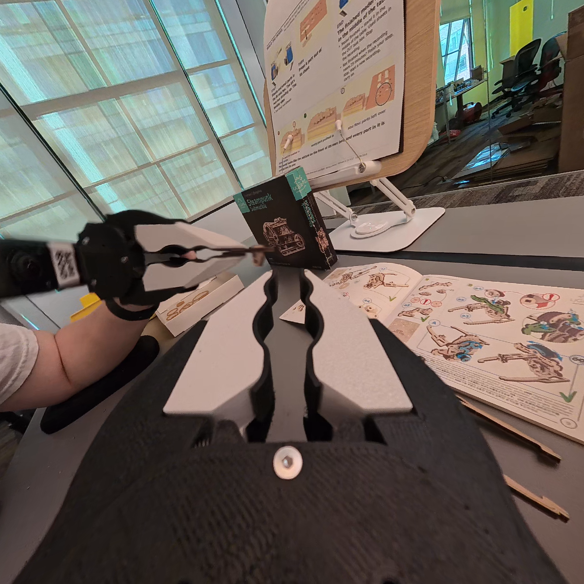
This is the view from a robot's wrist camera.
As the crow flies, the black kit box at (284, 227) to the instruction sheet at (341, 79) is 0.22 meters.
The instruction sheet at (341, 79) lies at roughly 0.34 meters from the camera.
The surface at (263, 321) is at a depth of 0.10 meters.
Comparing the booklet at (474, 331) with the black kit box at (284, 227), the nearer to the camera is the booklet.
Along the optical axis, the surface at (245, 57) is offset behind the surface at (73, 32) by 0.78 meters.
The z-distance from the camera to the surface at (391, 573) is 0.04 meters.
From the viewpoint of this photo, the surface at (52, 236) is 2.27 meters away.
